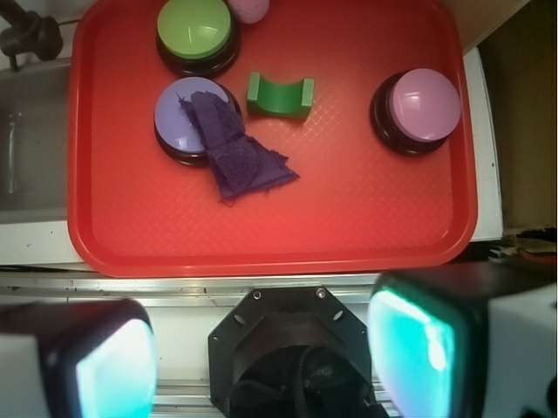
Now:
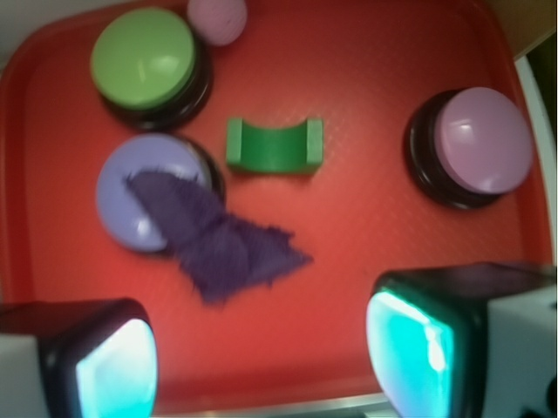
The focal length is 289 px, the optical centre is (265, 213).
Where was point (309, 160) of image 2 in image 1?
[302, 105]
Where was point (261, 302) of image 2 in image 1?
[259, 204]
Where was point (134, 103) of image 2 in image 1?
[184, 54]
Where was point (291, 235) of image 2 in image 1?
[286, 158]
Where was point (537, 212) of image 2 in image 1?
[463, 162]
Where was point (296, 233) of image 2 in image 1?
[289, 158]
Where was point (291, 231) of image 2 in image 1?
[286, 156]
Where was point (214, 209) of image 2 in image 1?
[237, 126]
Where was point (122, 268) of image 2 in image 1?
[162, 173]
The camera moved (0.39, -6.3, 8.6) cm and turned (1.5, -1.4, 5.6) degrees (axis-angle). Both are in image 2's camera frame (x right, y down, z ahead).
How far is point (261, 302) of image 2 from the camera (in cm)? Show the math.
In image 1: (259, 204)
Lens distortion: small
Corrected for the turn = (259, 204) rotated by (-1.5, 1.4, -5.6) degrees = (266, 212)
Parallax in y = 212 - 302 = -90 px
Pixels from centre = 212 - 213 = -1 px
Depth = (focal length * move down - pixels from centre * move ahead) / parallax = (289 * (-6.3) - (-1) * 8.6) / (-90) = (-1820.7 - (-8.6)) / (-90) = -1812.1 / (-90) = 20.1 cm
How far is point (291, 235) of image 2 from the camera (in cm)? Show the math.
In image 1: (286, 158)
Lens distortion: small
Corrected for the turn = (286, 158) rotated by (-1.5, 1.4, -5.6) degrees = (288, 164)
Parallax in y = 164 - 235 = -71 px
Pixels from centre = 164 - 213 = -49 px
Depth = (focal length * move down - pixels from centre * move ahead) / parallax = (289 * (-6.3) - (-49) * 8.6) / (-71) = (-1820.7 - (-421.4)) / (-71) = -1399.3 / (-71) = 19.7 cm
